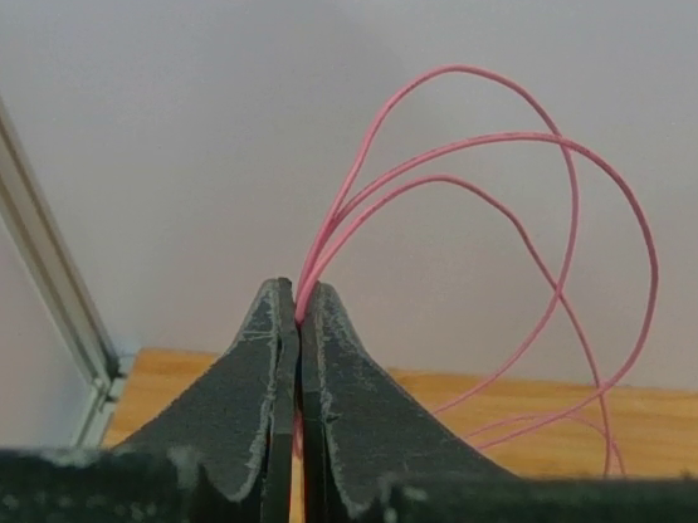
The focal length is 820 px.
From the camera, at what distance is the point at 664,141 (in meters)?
0.580

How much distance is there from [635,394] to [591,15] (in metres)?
0.402

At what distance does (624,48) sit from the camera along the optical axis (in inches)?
20.90

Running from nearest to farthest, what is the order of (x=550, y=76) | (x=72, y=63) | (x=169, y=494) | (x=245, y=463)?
(x=169, y=494), (x=245, y=463), (x=550, y=76), (x=72, y=63)

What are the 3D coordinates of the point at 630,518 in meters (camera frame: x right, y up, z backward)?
(0.011, -0.010, -0.033)

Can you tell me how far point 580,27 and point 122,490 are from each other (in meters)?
0.541

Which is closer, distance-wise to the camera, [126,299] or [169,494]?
[169,494]

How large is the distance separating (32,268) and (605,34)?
53.5 cm

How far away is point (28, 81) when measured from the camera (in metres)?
0.619

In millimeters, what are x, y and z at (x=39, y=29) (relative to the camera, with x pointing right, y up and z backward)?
(-230, 172, -582)

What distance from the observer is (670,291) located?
690 mm

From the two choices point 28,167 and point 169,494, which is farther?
point 28,167

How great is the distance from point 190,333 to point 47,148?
25.3 cm

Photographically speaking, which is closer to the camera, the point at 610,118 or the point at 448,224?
the point at 610,118

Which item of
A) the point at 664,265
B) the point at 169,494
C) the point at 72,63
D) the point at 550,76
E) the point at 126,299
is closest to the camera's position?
the point at 169,494

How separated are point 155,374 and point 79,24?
0.395 meters

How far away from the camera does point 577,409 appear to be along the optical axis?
735 mm

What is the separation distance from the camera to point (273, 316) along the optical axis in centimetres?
12.4

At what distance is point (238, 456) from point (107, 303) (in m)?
0.782

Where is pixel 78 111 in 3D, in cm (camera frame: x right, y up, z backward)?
(-21.7, 12.0, -63.6)

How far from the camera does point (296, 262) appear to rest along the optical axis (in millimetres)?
731

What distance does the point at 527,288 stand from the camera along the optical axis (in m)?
0.712

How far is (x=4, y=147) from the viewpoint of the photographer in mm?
661
